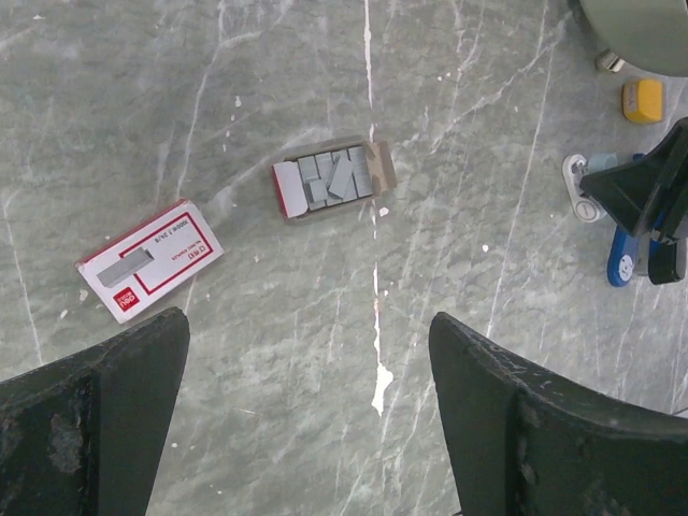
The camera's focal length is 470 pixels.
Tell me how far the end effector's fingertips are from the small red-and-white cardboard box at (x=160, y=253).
13.3cm
